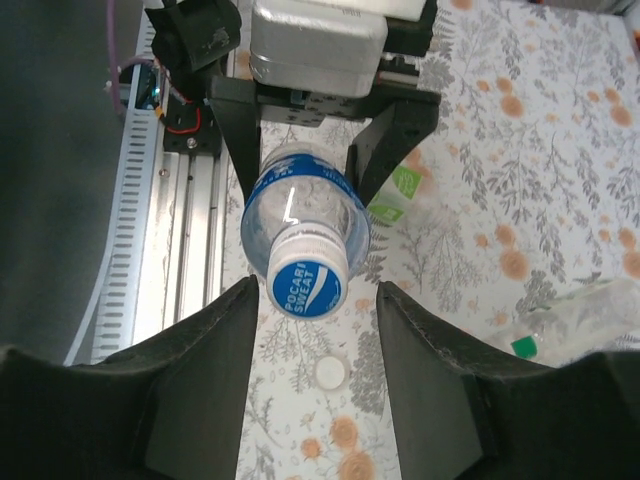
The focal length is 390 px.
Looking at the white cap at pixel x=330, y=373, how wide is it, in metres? Approx. 0.04 m.
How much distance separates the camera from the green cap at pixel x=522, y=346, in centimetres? Approx. 44 cm.
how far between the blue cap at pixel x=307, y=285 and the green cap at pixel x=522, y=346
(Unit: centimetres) Approx. 40 cm.
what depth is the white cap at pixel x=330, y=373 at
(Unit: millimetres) Approx. 440 mm.
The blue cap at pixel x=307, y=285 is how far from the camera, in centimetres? Approx. 14 cm.
